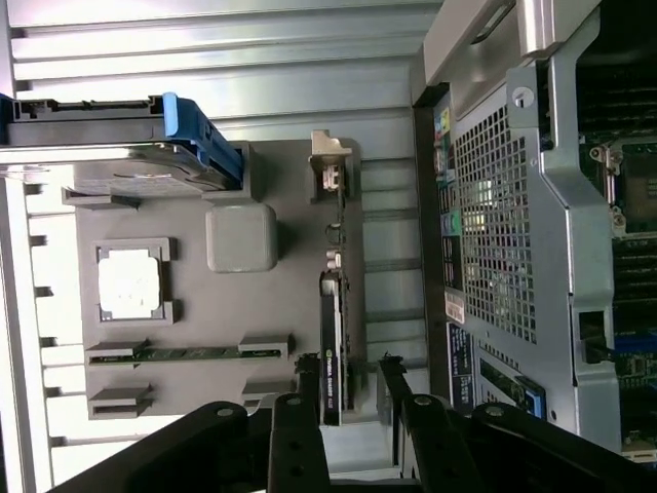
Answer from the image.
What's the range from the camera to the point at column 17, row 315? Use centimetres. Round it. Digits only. 31
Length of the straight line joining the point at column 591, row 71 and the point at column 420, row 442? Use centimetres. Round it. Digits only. 32
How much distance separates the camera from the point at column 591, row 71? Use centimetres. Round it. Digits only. 29
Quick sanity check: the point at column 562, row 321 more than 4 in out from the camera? Yes.
